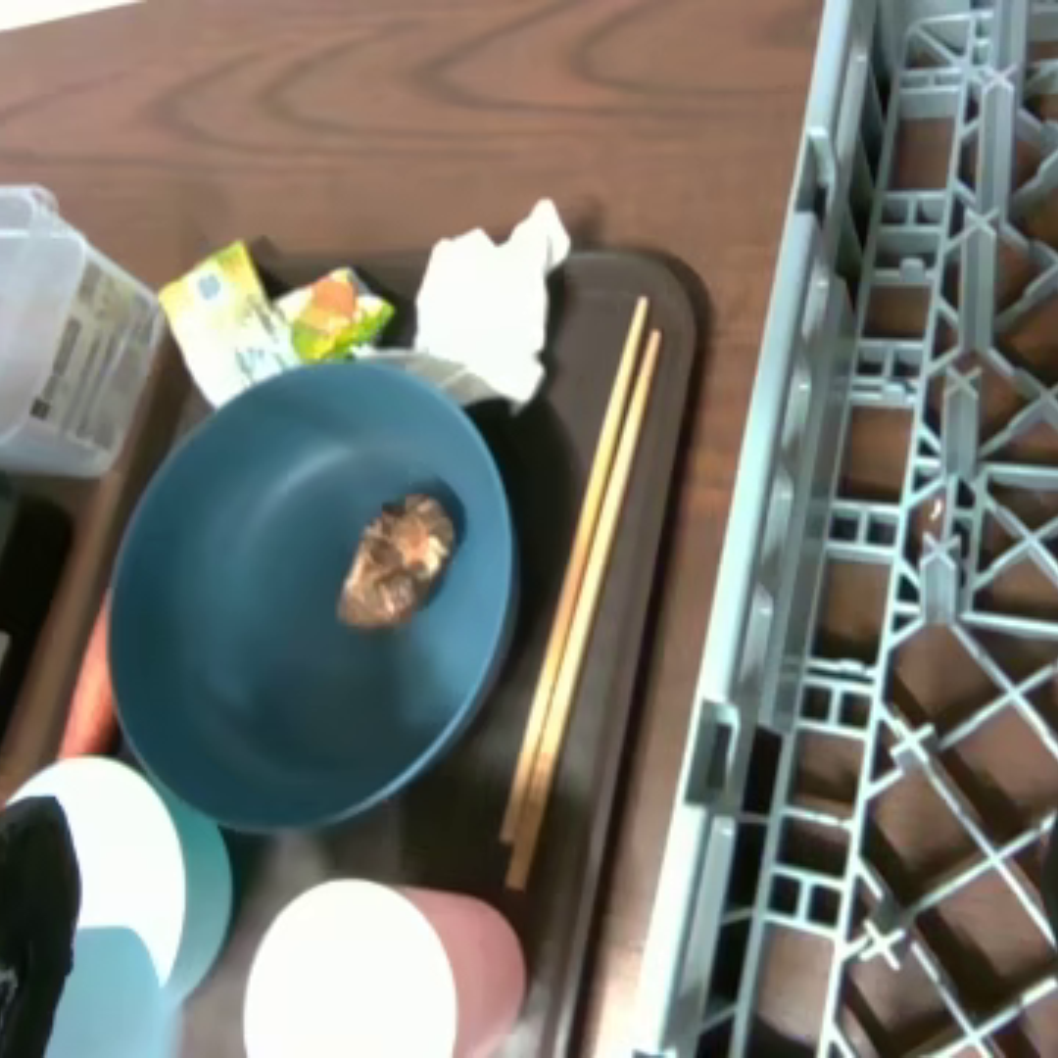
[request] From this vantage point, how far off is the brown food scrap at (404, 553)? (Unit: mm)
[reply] 415 millimeters
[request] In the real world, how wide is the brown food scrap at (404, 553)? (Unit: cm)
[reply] 3.6 centimeters
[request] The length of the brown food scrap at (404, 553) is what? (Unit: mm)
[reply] 60 millimeters
